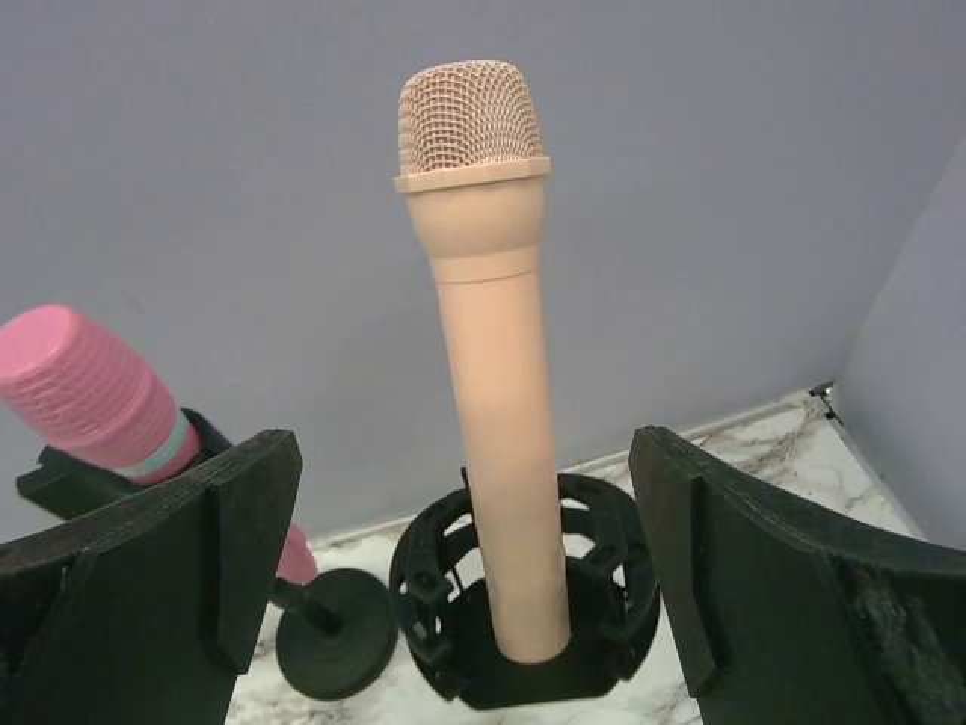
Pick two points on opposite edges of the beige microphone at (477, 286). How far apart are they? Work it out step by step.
Actual size ≈ 19.7 cm
Edge pixels: (468, 63), (491, 615)
Apparent size = sqrt((491 - 468)^2 + (615 - 63)^2) = 552 px
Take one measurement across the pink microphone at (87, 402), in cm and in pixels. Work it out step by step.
Actual size ≈ 4.4 cm
Edge pixels: (50, 444), (134, 352)
Apparent size = sqrt((134 - 50)^2 + (444 - 352)^2) = 125 px
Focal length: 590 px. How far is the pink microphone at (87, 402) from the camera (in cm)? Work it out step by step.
Distance from the camera = focal length * actual size / apparent size = 590 * 4.4 / 125 = 20.8 cm
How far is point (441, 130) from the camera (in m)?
0.17
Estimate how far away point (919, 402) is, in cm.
50.5
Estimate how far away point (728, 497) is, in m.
0.09
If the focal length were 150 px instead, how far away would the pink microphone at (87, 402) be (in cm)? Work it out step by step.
Distance from the camera = focal length * actual size / apparent size = 150 * 4.4 / 125 = 5.3 cm
